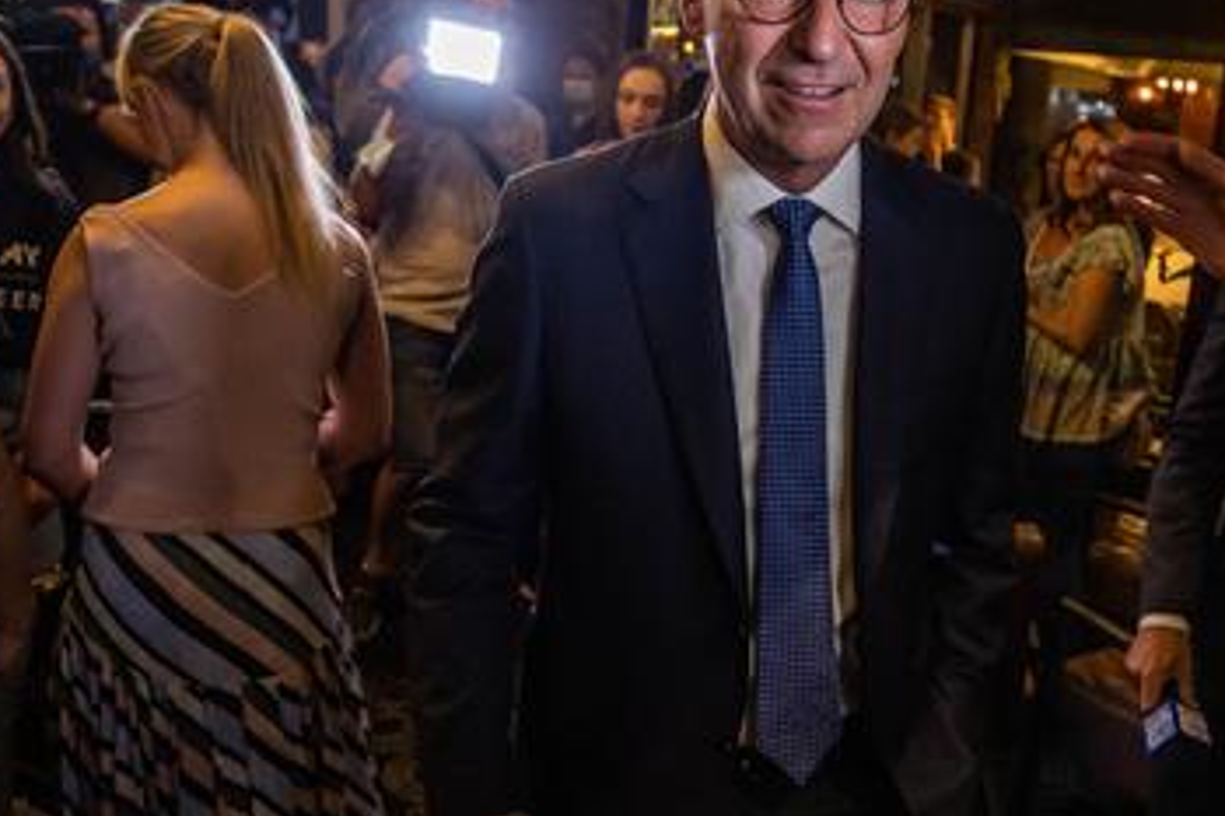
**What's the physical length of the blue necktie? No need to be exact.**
17 inches

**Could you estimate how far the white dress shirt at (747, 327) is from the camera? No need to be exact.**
38 inches

